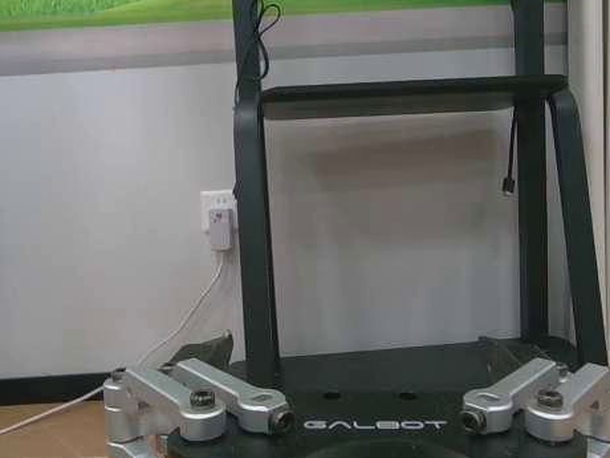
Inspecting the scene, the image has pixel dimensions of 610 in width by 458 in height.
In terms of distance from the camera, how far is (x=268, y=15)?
1.048 m

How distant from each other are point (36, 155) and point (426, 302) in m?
0.868

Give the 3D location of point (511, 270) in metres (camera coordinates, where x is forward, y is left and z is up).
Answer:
(1.095, -0.444, -0.089)

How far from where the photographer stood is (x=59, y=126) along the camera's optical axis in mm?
1082

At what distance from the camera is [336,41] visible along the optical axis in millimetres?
1051

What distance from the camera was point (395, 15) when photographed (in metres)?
1.042

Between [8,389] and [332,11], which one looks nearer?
[332,11]

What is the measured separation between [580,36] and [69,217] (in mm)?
1066

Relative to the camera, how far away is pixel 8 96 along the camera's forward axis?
3.531 ft

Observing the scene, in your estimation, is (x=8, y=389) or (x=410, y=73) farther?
(x=8, y=389)

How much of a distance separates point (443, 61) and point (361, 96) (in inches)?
14.40

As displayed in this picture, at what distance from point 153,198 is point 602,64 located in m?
0.910

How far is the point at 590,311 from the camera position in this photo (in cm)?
79.6

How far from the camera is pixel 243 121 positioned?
32.40 inches

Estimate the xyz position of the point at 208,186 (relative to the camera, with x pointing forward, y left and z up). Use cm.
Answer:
(109.0, 19.9, 8.8)

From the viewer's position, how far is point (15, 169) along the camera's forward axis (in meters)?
1.094
